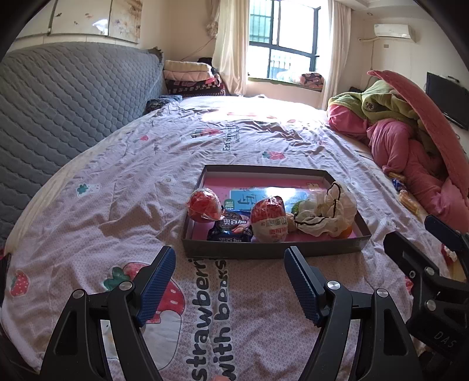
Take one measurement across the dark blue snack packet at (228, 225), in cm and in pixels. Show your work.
Actual size ≈ 5.5 cm
Edges: (213, 225), (251, 226)
Apparent size = sqrt((251 - 213)^2 + (226 - 225)^2) = 38 px
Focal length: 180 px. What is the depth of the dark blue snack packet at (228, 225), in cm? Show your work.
Distance = focal length * actual size / apparent size = 180 * 5.5 / 38 = 26.1 cm
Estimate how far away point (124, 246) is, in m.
0.246
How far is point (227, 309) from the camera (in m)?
0.183
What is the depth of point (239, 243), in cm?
22.8
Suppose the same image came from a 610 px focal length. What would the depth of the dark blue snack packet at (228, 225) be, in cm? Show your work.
Distance = focal length * actual size / apparent size = 610 * 5.5 / 38 = 88.3 cm
